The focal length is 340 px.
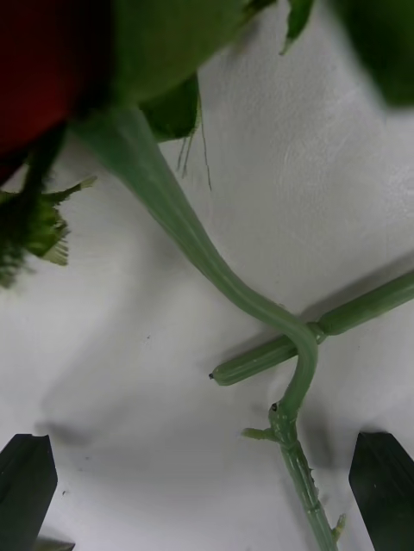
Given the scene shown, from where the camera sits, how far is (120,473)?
0.114 metres

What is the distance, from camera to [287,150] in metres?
0.067

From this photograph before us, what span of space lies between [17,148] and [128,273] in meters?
0.035

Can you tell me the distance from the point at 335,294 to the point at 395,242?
0.68 inches

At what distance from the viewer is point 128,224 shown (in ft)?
0.248

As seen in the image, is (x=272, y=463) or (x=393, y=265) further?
(x=272, y=463)

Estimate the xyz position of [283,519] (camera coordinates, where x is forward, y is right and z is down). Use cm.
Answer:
(12.1, 2.8, 8.8)

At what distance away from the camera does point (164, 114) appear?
65mm

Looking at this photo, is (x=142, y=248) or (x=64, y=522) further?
(x=64, y=522)

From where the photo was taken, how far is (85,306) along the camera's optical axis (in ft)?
0.281

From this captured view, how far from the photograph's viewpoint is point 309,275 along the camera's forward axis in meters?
0.078

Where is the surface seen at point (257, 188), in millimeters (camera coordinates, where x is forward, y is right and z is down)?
(70, 11, -18)

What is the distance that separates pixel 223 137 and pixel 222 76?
0.035 ft

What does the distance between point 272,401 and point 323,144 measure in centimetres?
6.9

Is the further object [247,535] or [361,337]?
[247,535]

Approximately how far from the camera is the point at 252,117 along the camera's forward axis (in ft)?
0.212

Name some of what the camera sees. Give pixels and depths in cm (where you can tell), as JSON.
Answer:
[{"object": "red bloom", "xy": [42, 69]}, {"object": "bent green stem", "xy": [292, 430], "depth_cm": 9.6}]

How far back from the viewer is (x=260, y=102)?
0.208 ft
